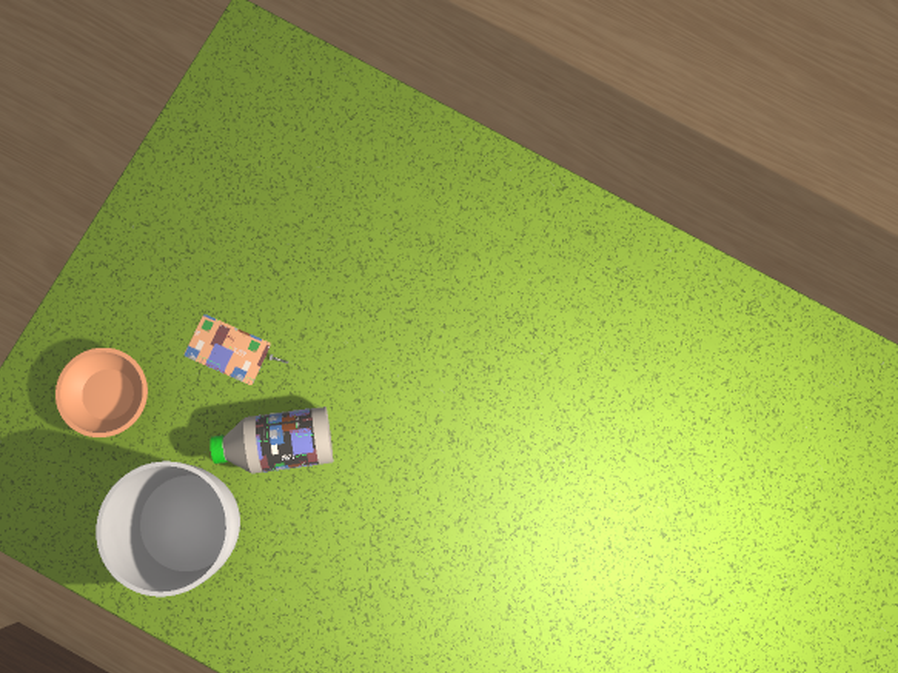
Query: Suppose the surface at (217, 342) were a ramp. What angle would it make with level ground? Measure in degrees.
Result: 0 degrees
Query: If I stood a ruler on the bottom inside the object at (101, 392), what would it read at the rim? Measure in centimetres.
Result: 2.2cm
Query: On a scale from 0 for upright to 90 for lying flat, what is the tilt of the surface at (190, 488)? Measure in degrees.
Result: 90 degrees
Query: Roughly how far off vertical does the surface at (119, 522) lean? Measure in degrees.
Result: 4 degrees
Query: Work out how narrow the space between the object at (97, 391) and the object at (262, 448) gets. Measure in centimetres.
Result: 8.2cm
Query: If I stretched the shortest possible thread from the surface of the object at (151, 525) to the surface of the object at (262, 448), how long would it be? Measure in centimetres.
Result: 1.1cm
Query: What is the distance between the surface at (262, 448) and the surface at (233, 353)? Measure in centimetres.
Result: 13.5cm
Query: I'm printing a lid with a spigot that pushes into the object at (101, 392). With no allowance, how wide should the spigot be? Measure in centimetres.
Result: 9.0cm
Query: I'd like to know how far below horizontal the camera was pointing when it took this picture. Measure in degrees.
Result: 78 degrees
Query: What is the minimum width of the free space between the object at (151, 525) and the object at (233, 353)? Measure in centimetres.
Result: 11.0cm
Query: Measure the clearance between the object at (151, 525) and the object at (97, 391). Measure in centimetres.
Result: 6.1cm
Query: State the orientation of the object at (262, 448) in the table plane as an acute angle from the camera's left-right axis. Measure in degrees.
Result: 8 degrees
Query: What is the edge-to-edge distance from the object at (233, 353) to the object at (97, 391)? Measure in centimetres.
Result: 5.1cm
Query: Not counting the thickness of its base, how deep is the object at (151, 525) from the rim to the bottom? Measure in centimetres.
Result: 10.9cm
